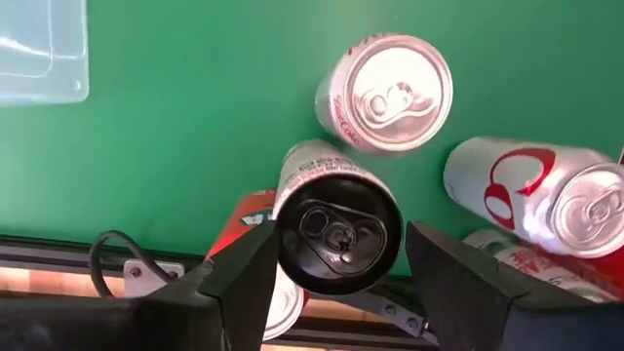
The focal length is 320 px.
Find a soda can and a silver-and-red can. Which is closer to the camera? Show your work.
Soda can: at (384, 93), depth ≈ 15.4 cm
Silver-and-red can: at (338, 224), depth ≈ 12.8 cm
Compare the depths: 12.8 < 15.4
Closer: silver-and-red can
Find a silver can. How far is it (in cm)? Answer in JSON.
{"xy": [499, 245], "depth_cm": 27.3}
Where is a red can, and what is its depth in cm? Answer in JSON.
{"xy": [252, 213], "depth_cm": 22.7}
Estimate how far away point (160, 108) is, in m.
0.257
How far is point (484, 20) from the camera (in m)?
0.268
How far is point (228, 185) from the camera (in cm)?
27.6
